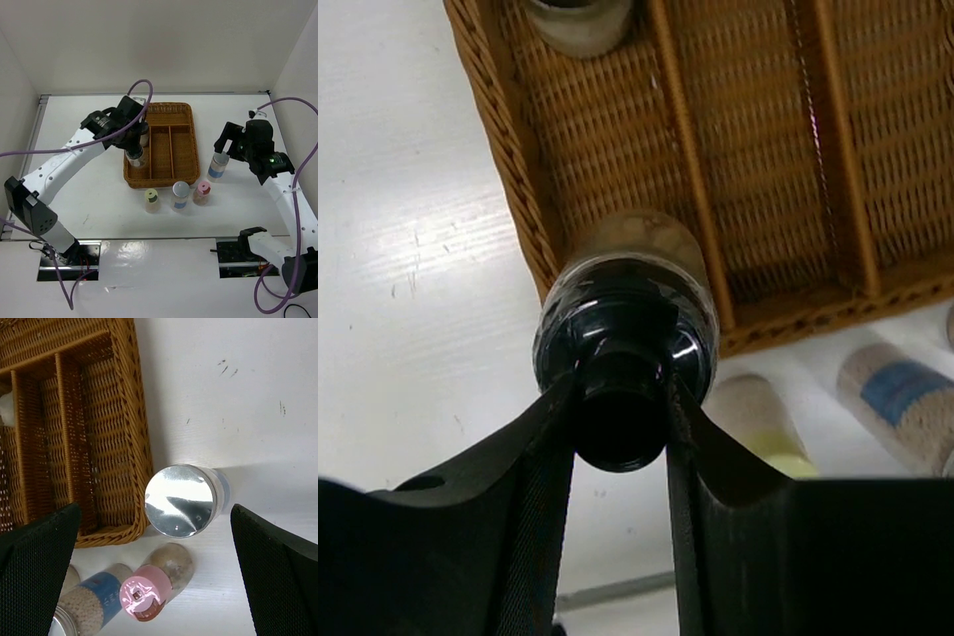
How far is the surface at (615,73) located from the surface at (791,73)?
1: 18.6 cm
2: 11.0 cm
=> 2: 11.0 cm
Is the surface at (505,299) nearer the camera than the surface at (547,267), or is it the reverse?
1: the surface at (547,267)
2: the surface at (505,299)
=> 1: the surface at (547,267)
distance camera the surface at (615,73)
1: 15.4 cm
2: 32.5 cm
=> 2: 32.5 cm
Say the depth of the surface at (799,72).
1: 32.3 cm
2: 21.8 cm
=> 1: 32.3 cm
